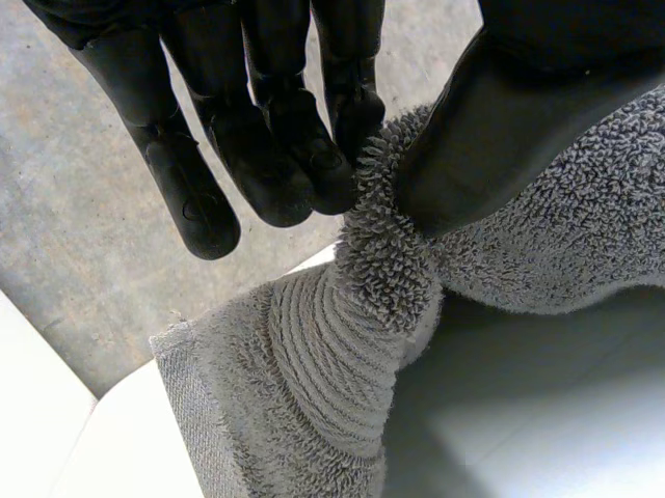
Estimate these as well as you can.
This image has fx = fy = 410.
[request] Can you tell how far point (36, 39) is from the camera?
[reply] 56.9 centimetres.
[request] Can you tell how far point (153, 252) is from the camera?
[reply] 65.6 centimetres.
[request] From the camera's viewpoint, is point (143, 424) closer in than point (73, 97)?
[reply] Yes.
